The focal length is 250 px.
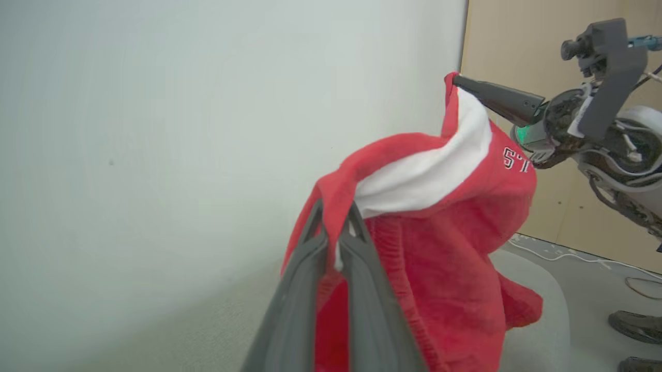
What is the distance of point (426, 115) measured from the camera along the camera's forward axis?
3.255 ft

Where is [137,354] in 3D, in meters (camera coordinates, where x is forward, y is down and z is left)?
(0.335, 0.248, 0.274)

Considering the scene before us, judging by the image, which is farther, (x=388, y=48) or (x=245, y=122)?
(x=388, y=48)

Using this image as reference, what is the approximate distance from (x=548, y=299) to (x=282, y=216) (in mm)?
564

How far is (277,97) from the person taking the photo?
57.2cm

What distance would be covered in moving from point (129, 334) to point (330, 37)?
79.0 cm

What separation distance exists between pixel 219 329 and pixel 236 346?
0.169ft

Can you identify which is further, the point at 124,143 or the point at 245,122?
the point at 245,122

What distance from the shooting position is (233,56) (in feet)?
1.61

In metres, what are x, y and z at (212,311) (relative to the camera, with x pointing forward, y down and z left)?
(0.410, 0.221, 0.198)

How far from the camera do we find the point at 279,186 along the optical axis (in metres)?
0.62

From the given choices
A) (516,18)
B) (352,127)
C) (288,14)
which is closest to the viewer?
(288,14)

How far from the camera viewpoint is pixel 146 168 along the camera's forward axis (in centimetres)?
43.3

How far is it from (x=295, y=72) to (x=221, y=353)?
0.56 meters

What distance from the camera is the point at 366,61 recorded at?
28.86 inches

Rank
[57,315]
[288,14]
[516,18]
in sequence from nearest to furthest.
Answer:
[57,315], [288,14], [516,18]

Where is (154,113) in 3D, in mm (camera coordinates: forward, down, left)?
(425, -115, 307)

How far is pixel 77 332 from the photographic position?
1.338 feet

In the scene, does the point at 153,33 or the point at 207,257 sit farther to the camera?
the point at 207,257

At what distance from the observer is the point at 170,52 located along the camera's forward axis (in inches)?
16.60

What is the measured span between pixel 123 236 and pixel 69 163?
0.482 ft

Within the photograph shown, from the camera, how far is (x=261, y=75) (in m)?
0.54

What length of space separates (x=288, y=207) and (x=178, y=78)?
0.37 meters
